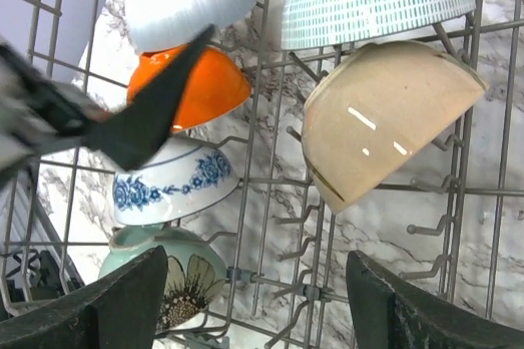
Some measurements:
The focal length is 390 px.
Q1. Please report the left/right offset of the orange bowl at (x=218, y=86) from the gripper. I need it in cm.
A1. 3.5 cm left.

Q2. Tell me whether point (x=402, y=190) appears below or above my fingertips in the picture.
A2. Above.

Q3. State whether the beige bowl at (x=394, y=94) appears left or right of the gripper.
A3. Right.

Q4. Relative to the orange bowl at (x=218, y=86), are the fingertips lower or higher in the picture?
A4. Lower.

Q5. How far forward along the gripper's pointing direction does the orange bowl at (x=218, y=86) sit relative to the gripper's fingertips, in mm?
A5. 205 mm.

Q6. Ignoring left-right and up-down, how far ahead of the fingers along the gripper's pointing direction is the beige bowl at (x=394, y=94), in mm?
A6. 86 mm.

